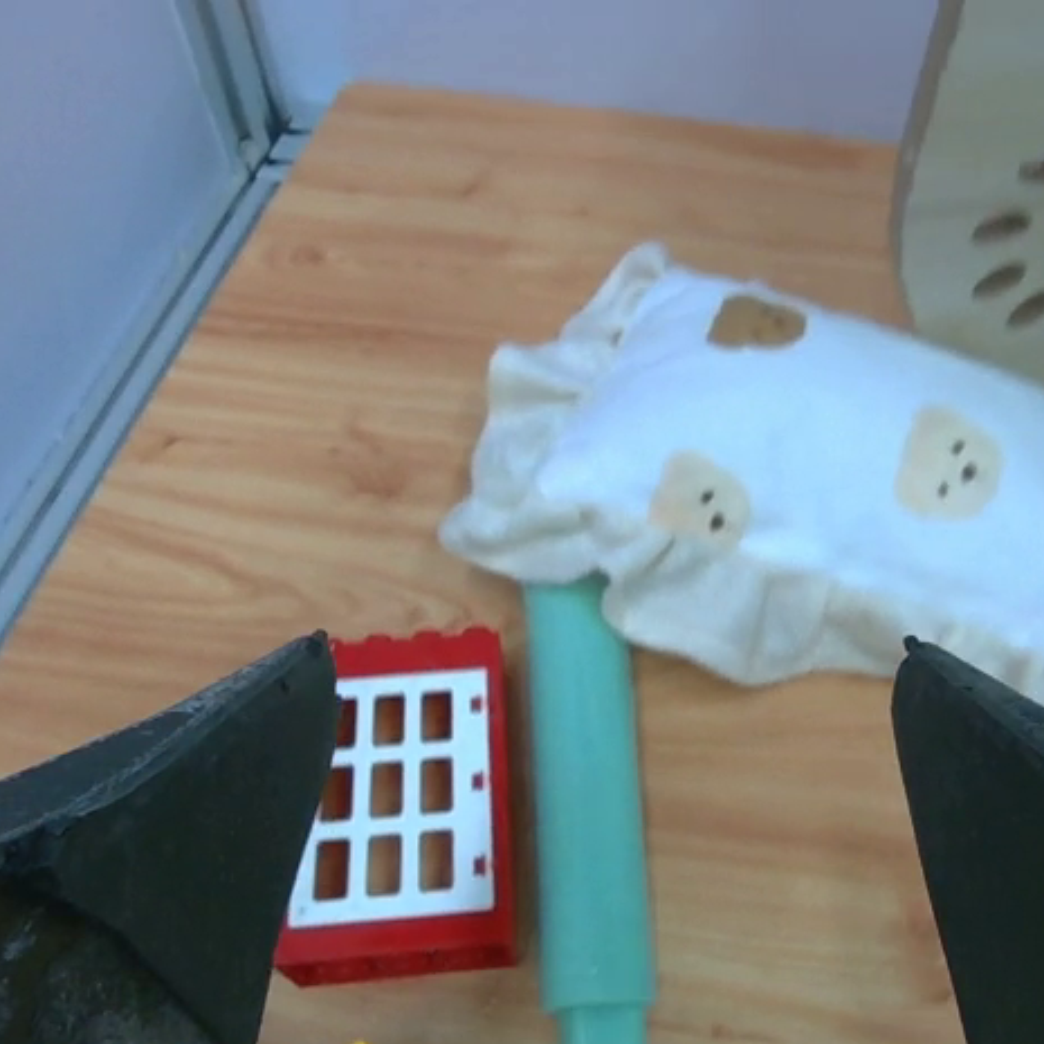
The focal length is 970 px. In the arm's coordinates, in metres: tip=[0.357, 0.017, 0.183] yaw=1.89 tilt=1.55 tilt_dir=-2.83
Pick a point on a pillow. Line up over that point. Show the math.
Pillow: at (827, 495)
Going straight down, the gripper lands at: (606, 930)
Error right in the picture ≈ 0.068 m
Error up in the picture ≈ 0.124 m
Picture right, in the arm's axes = (cos(yaw), sin(yaw)) = (cos(1.89), sin(1.89)) = (-0.314, 0.949)
Picture up, in the arm's axes = (-sin(yaw), cos(yaw)) = (-0.949, -0.314)
Move = error right · picture right + error up · picture up = 0.068 · (-0.314, 0.949) + 0.124 · (-0.949, -0.314) = (-0.139, 0.026) m
Goal = tip + move = (0.357, 0.017) + (-0.139, 0.026) = (0.218, 0.043) m
Length of the move = √((-0.139)² + 0.026²) = 0.141 m
Lined up before moving (within 0.02 m)? 0.141 ≥ 0.02, so no
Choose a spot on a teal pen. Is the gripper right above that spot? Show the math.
Teal pen: at (589, 820)
Going straight down, the gripper lands at: (606, 930)
Error right in the picture ≈ -0.005 m
Error up in the picture ≈ 0.030 m
Picture right, in the arm's axes = (cos(yaw), sin(yaw)) = (cos(1.89), sin(1.89)) = (-0.314, 0.949)
Picture up, in the arm's axes = (-sin(yaw), cos(yaw)) = (-0.949, -0.314)
Move = error right · picture right + error up · picture up = -0.005 · (-0.314, 0.949) + 0.030 · (-0.949, -0.314) = (-0.027, -0.014) m
Goal = tip + move = (0.357, 0.017) + (-0.027, -0.014) = (0.330, 0.003) m
Length of the move = √((-0.027)² + (-0.014)²) = 0.030 m
Lined up (within 0.02 m)? 0.030 ≥ 0.02, so no
